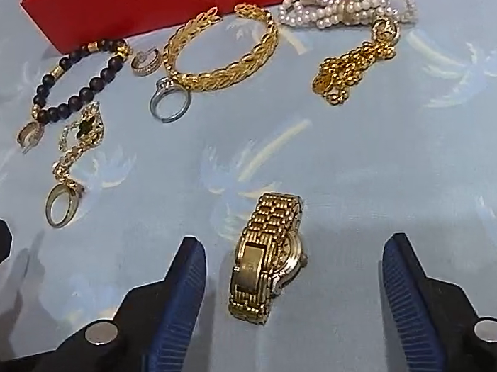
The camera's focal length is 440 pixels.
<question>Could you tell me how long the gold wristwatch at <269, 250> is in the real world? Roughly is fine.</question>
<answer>approx. 0.04 meters</answer>
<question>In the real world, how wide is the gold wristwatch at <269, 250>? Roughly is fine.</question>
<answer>approx. 0.02 meters</answer>
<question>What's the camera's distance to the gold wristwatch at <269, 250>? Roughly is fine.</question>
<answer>approx. 0.13 meters</answer>
